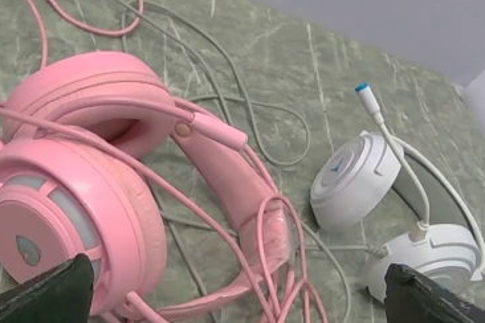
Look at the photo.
From the camera's view, is it untrue that the white ear cup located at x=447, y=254 is not to the right of the pink headphones?

yes

Does `assert z(the pink headphones) >= z(the white ear cup)` pass, with z the distance along the camera's optical axis?

no

When painting this scene from back to front, would the white ear cup be painted before the pink headphones?

yes

In the picture, if the white ear cup slid a little to the right, would the sideways gap between the white ear cup and the pink headphones widen?

yes

